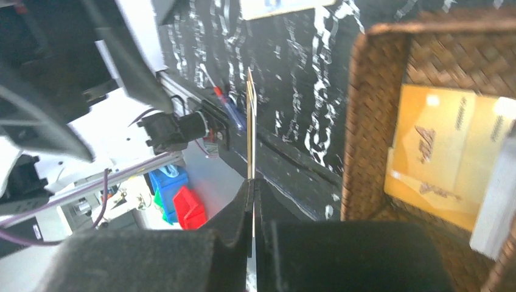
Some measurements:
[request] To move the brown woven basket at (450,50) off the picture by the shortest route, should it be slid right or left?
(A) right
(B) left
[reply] A
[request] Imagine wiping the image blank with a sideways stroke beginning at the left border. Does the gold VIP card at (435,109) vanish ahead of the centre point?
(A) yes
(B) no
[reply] B
